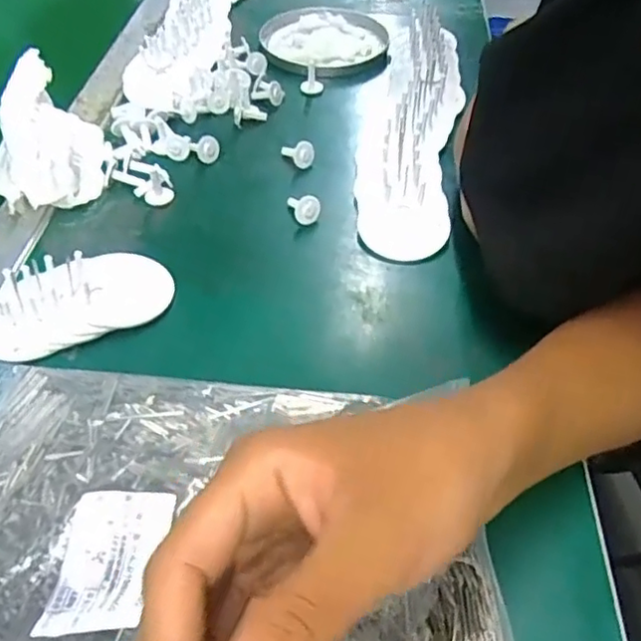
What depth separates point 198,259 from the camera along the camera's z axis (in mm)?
417

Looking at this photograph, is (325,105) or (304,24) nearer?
(325,105)

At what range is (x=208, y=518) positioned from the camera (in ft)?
0.573

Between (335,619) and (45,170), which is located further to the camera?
(45,170)

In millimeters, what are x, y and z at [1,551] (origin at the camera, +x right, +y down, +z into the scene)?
(-130, 94, 264)

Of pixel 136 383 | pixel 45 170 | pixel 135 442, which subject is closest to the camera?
pixel 135 442

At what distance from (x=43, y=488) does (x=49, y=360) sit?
9.7cm

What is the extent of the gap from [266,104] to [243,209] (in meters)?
0.138

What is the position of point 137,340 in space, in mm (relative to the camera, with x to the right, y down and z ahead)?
(-106, 11, 369)

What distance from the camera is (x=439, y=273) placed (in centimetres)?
40.8

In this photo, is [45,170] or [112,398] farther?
[45,170]

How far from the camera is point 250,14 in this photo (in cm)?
67.2

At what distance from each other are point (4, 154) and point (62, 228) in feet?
0.212

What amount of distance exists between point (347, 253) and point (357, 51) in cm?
29.0

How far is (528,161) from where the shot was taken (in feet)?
1.029

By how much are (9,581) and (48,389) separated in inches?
4.41

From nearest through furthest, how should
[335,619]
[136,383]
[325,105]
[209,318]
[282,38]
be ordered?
1. [335,619]
2. [136,383]
3. [209,318]
4. [325,105]
5. [282,38]

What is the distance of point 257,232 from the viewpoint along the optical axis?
17.37 inches

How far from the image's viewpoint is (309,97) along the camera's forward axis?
1.833ft

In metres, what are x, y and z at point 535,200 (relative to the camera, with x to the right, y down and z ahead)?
(0.115, -0.064, 0.329)

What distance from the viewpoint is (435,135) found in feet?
1.684

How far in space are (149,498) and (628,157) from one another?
0.882 ft

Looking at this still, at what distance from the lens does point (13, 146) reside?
43.7 centimetres
